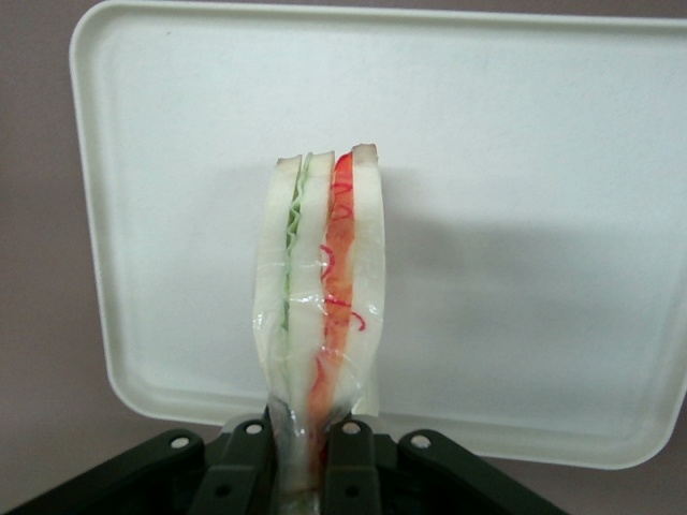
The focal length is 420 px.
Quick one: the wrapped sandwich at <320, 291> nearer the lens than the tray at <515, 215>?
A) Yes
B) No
A) Yes
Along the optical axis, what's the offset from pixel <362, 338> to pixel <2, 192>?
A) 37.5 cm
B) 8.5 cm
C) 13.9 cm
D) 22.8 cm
C) 13.9 cm
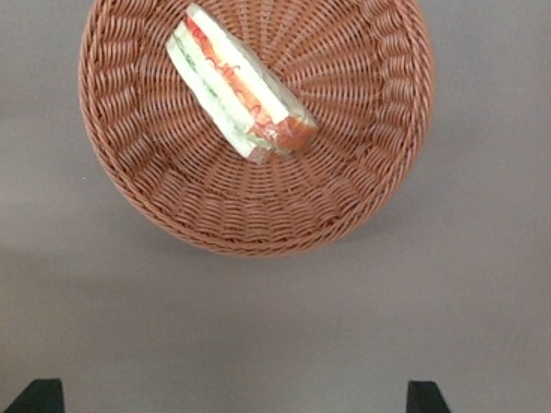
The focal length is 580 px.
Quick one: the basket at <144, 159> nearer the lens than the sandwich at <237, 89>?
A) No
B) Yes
A) No
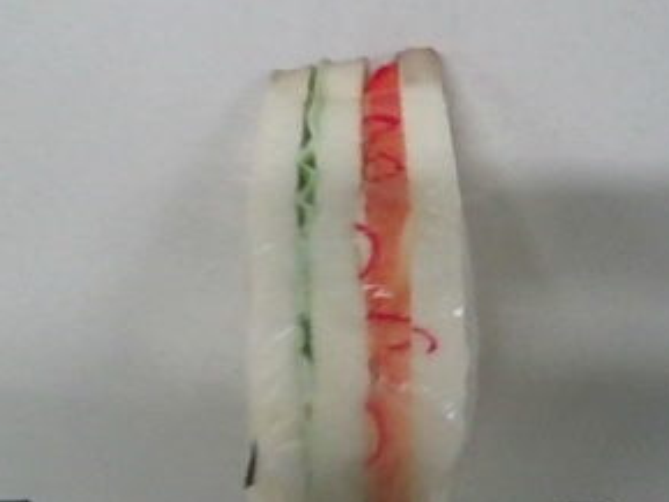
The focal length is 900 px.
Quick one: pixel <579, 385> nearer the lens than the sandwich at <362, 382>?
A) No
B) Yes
A) No
